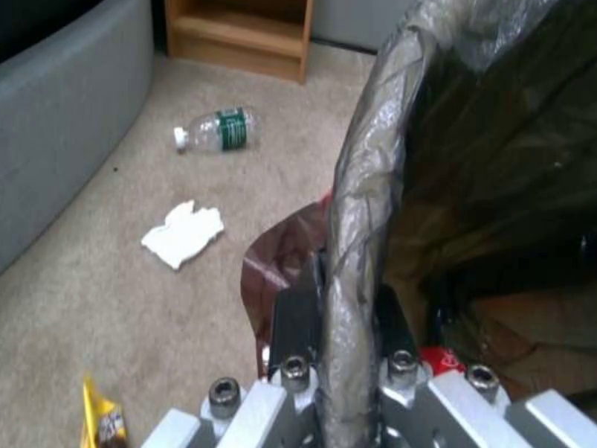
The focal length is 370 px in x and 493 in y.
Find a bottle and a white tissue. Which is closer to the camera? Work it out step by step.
Bottle: at (224, 130), depth: about 76.5 cm
White tissue: at (186, 231), depth: about 61.1 cm
Compare the depths: 61.1 < 76.5
Answer: white tissue
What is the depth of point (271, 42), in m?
1.041
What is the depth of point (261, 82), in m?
1.028
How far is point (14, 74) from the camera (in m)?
0.469
